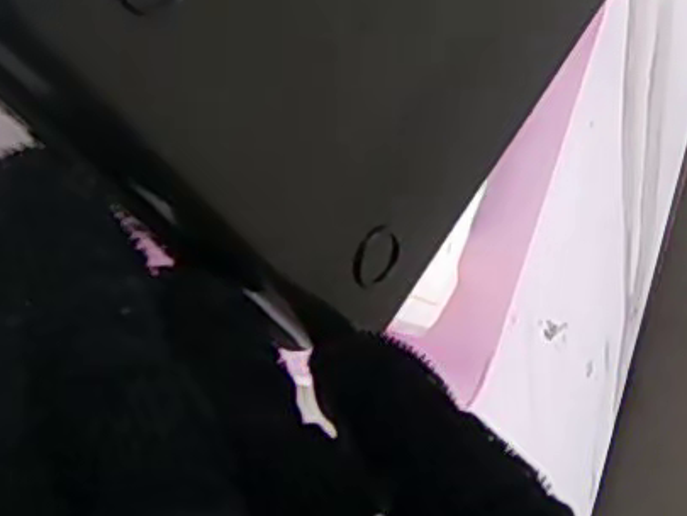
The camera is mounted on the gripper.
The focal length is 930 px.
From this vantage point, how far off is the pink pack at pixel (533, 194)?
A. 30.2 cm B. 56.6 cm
A

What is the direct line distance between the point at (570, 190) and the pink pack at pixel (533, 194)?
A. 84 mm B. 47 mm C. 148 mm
C

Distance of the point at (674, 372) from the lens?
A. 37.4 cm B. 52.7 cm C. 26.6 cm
B

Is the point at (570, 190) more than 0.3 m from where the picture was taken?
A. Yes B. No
A

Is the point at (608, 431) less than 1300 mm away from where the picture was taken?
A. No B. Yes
B

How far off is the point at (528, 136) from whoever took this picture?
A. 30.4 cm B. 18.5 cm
A

